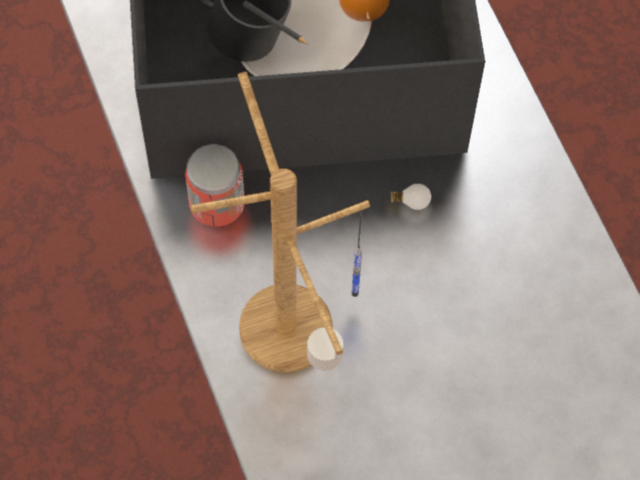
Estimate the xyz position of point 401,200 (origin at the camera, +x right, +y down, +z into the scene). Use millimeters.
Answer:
(100, -49, 2018)

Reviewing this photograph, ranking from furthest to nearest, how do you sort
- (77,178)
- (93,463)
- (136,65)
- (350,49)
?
(77,178) > (93,463) > (350,49) > (136,65)

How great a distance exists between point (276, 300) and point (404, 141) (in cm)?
29.3

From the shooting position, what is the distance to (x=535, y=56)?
3.023m

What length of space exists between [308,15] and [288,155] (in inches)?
7.64

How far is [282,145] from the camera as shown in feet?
6.561

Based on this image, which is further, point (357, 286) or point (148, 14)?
point (148, 14)

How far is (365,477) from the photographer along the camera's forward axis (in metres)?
1.884

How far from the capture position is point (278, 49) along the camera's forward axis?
2081 millimetres

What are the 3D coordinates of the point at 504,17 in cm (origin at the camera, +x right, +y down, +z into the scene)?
(34.5, -41.6, 305.9)

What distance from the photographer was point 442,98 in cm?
193.4

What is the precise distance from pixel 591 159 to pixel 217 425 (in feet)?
2.712

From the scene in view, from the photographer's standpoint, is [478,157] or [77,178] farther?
[77,178]

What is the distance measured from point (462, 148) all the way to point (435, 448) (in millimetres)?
391

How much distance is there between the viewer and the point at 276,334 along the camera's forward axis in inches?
76.49

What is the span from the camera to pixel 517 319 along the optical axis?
1970mm

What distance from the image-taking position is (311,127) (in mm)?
1966
